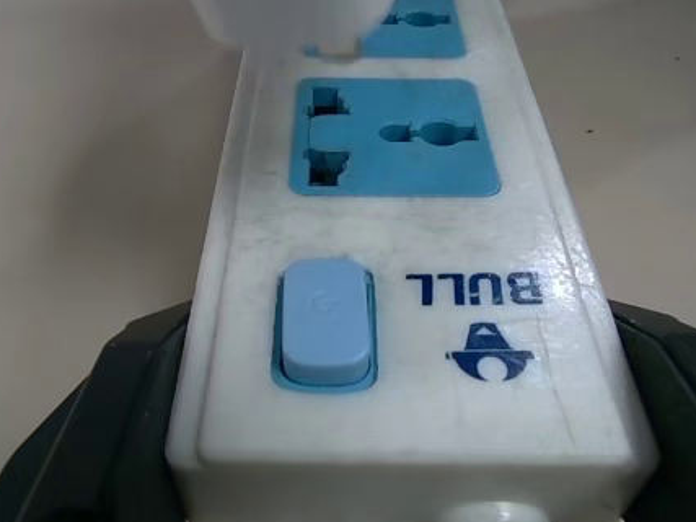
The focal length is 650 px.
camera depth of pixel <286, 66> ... 12.8 cm.
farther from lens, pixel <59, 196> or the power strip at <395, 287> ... Pixel <59, 196>.
